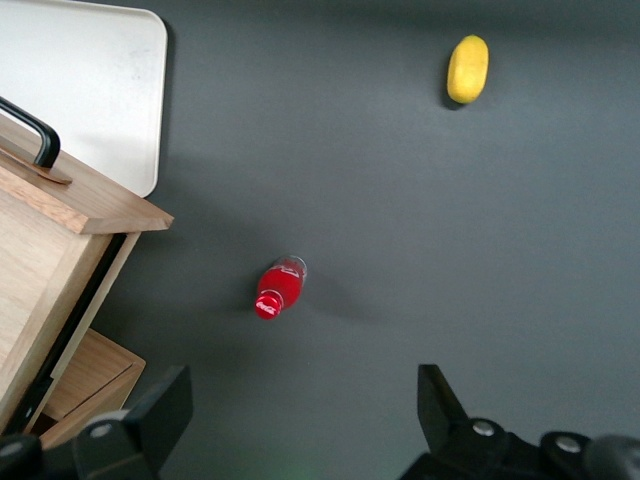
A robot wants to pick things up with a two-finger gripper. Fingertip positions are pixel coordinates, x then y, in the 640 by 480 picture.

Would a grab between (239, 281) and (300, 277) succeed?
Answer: No

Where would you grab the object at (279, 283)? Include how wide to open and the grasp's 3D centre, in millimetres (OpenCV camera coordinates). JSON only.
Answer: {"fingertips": [[248, 292], [298, 304]], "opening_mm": 60, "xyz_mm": [-60, 68, 453]}

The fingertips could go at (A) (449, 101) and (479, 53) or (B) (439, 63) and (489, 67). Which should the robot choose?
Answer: B

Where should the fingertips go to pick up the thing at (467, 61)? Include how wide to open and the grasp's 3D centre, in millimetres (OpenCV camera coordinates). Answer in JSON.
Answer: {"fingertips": [[440, 70], [488, 72]], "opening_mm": 66, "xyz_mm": [194, -234, 529]}

